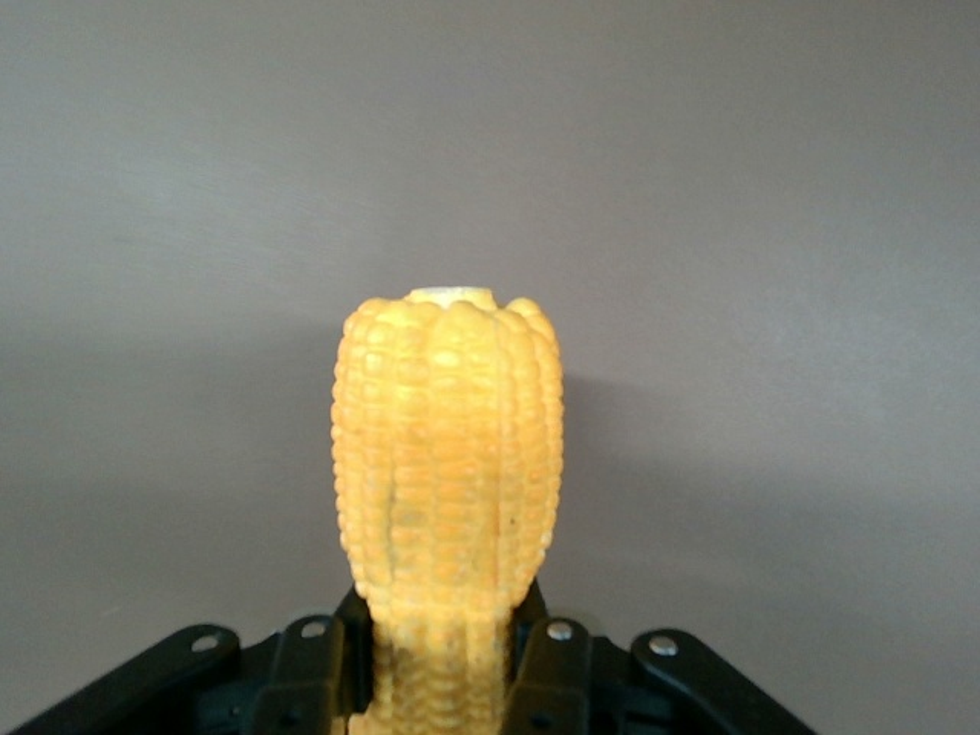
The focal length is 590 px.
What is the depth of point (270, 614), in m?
0.231
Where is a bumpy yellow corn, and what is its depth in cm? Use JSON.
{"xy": [447, 389], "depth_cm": 11.7}
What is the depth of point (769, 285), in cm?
22.6
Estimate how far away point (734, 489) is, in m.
0.229
